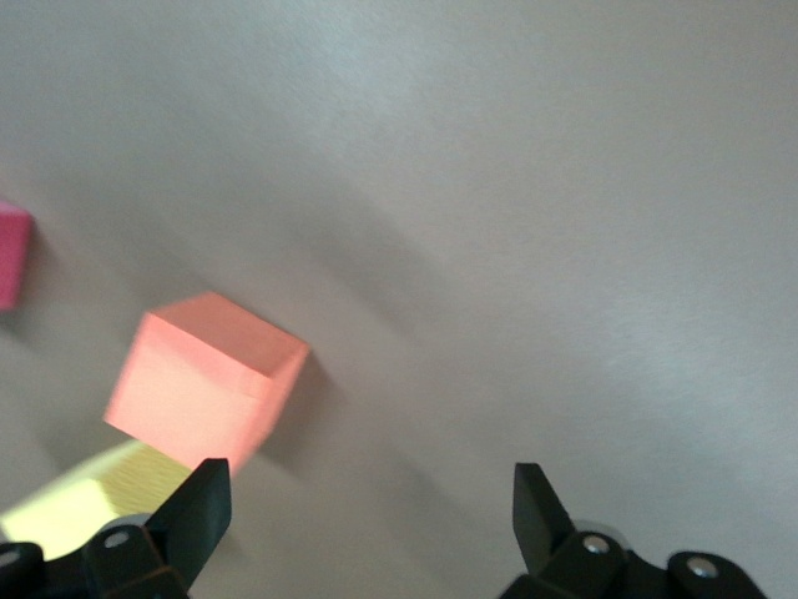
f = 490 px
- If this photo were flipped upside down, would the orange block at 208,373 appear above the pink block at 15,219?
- Yes
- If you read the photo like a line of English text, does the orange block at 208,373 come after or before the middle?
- Before
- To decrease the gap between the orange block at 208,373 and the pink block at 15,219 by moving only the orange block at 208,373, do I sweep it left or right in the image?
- Left
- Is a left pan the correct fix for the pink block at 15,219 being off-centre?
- Yes
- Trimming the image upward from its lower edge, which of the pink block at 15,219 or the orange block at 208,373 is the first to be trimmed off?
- The orange block
